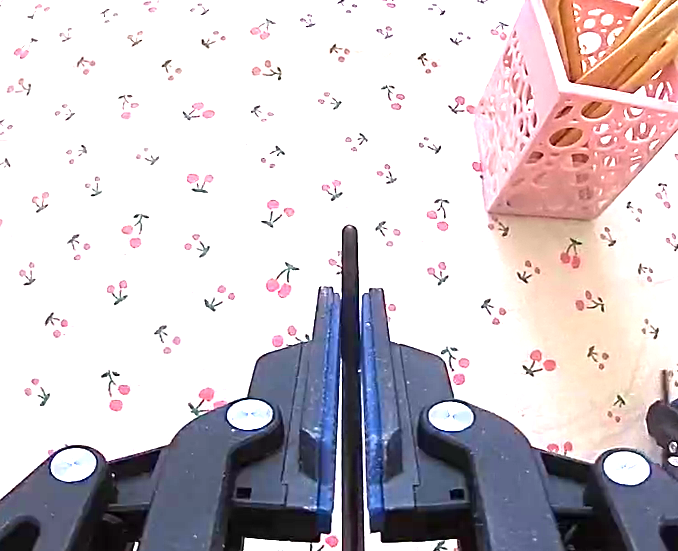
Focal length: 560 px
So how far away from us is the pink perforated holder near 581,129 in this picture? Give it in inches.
9 in
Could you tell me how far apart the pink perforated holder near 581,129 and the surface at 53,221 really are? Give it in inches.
10 in
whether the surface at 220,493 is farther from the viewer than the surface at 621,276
no
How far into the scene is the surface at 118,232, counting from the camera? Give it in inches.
10 in
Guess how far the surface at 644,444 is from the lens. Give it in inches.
10 in
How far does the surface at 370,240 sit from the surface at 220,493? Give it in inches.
9 in
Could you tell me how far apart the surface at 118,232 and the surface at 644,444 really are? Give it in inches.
11 in
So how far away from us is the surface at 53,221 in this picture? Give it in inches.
10 in
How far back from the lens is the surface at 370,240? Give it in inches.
11 in
